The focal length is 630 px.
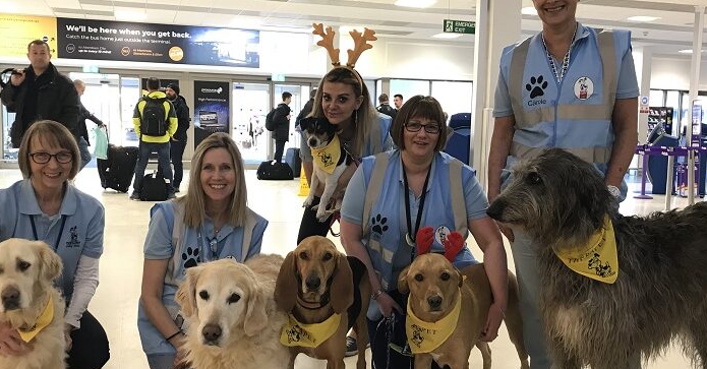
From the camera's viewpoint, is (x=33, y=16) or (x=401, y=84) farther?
(x=401, y=84)

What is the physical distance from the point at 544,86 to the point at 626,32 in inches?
14.4

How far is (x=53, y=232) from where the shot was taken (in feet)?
8.53

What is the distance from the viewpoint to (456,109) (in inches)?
716

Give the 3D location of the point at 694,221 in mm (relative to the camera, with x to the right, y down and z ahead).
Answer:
(1179, 127, 2214)

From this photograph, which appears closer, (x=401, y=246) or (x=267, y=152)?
(x=401, y=246)

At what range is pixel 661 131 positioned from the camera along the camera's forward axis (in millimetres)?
11076

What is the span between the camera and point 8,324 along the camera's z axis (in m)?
2.26

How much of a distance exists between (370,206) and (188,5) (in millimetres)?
10902

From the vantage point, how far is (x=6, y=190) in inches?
101

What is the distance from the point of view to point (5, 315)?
7.33 feet

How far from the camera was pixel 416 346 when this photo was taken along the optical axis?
245cm

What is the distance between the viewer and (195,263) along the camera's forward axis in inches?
104

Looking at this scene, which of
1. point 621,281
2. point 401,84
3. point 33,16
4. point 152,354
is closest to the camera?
point 621,281

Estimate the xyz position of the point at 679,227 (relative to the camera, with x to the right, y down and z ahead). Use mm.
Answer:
(1120, 147, 2201)

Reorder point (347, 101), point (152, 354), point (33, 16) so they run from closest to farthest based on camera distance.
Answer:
point (152, 354) → point (347, 101) → point (33, 16)

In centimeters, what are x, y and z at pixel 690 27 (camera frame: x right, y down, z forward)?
(765, -356, 1461)

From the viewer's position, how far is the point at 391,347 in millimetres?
2833

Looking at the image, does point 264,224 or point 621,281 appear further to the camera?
point 264,224

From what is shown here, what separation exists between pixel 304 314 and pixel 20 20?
13976 mm

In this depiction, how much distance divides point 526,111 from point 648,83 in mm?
17800

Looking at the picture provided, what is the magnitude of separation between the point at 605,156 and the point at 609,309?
26.7 inches

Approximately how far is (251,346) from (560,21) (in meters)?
1.67
